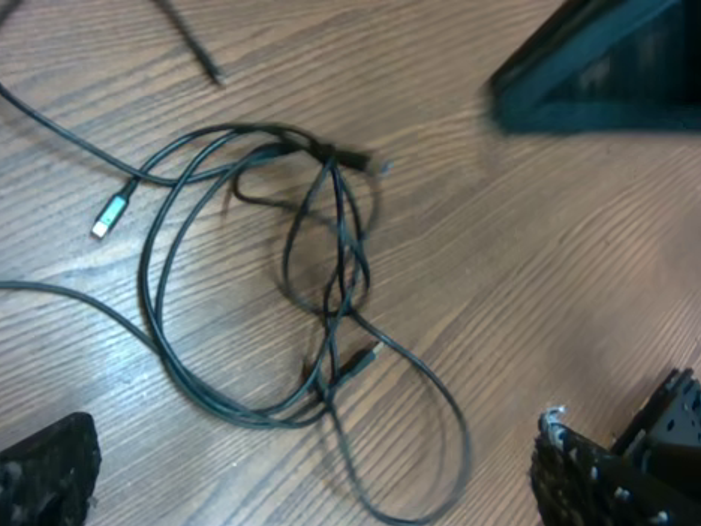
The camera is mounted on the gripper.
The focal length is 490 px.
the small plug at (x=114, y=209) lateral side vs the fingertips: left
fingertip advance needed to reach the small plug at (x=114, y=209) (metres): 0.223
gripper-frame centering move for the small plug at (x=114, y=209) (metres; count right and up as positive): [-0.133, -0.029]
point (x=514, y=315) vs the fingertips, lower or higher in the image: higher
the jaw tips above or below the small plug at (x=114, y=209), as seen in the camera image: below
